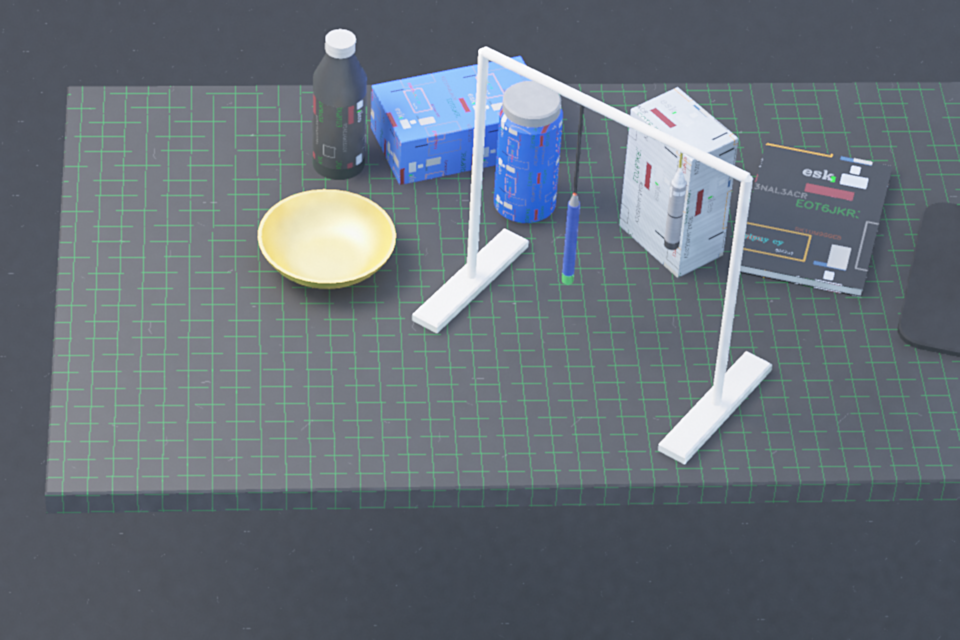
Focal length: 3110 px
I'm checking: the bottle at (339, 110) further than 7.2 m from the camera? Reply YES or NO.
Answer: NO
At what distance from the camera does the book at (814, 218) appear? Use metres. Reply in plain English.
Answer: Around 3.23 m.
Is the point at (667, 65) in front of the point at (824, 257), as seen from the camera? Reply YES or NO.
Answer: NO
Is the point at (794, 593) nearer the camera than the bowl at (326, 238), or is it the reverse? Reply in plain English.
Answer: Should be the bowl at (326, 238).
